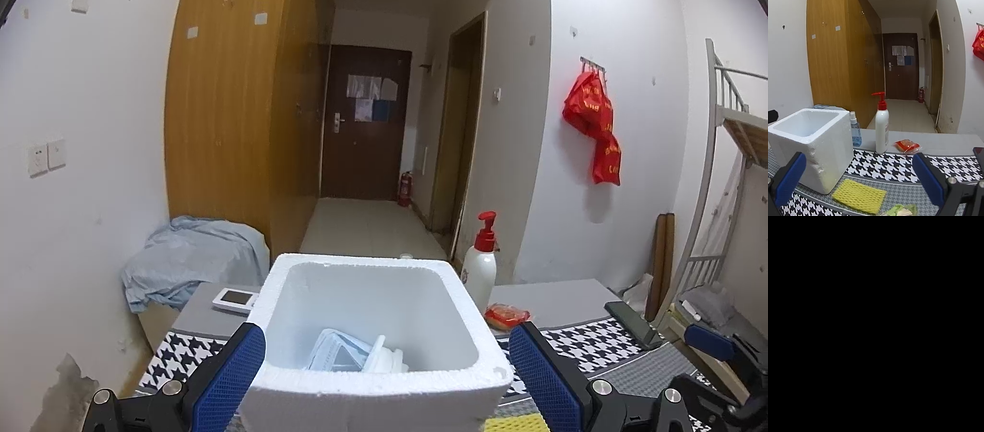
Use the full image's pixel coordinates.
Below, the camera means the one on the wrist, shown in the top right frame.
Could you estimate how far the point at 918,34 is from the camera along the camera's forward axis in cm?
319.4

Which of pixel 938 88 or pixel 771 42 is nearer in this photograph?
pixel 771 42

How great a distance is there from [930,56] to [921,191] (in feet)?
9.640

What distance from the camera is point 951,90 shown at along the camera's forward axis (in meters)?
1.444

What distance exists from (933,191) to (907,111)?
2946 mm

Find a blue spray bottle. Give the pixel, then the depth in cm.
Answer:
[855, 131], 44.2 cm

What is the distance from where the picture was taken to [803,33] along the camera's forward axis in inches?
50.03

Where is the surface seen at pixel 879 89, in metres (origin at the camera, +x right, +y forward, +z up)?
(0.095, 3.154, 0.446)

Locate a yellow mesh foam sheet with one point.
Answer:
(859, 197)

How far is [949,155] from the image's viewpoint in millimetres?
374

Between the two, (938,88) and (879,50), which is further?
(879,50)

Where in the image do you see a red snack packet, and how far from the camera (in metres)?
(906, 145), 0.412 metres

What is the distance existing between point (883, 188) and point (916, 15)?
398.8cm

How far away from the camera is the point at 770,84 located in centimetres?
93.0

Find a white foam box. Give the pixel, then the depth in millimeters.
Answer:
[815, 143], 203 millimeters

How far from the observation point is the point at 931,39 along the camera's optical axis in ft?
7.341

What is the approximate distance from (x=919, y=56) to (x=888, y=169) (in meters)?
3.731

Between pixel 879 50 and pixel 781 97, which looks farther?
pixel 879 50

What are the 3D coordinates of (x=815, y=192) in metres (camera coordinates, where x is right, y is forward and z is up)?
(-0.147, 0.243, -0.213)

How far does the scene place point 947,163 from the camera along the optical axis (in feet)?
1.094

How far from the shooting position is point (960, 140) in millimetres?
448
